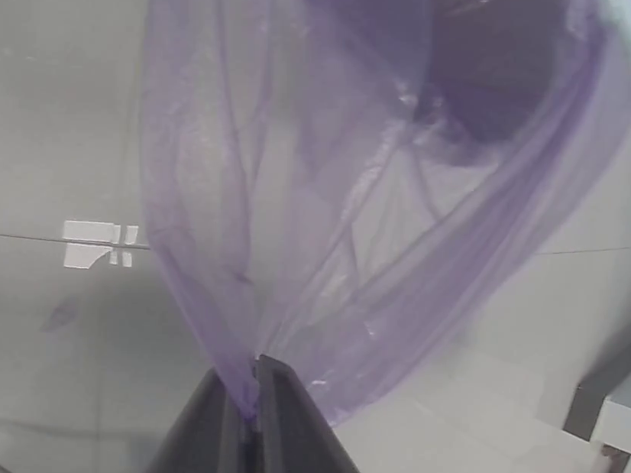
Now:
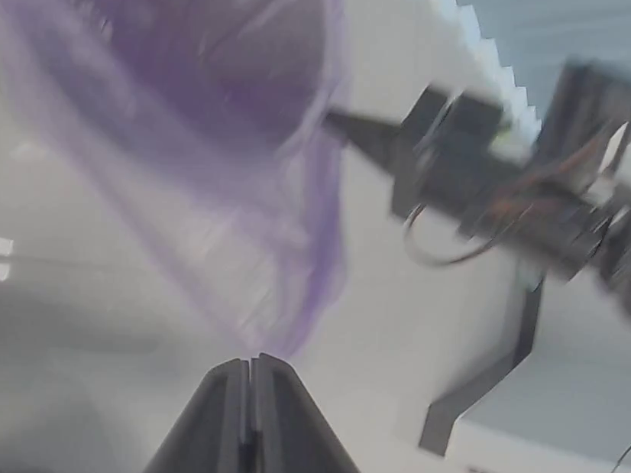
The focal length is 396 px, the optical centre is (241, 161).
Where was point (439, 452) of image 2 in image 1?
[584, 435]
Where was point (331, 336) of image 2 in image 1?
[493, 316]
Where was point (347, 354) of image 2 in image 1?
[507, 335]
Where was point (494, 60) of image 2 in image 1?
out of view
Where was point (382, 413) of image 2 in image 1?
[532, 395]
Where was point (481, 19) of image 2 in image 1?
out of view
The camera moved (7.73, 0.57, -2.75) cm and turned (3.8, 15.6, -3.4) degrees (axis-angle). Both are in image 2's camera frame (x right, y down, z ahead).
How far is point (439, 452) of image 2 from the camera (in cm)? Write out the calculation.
In image 1: (584, 435)
Lens distortion: too large to triangulate
Depth by eye ≈ 87.2 cm
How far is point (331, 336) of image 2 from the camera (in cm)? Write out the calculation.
In image 1: (493, 316)
Lens distortion: too large to triangulate
Depth by eye ≈ 66.5 cm
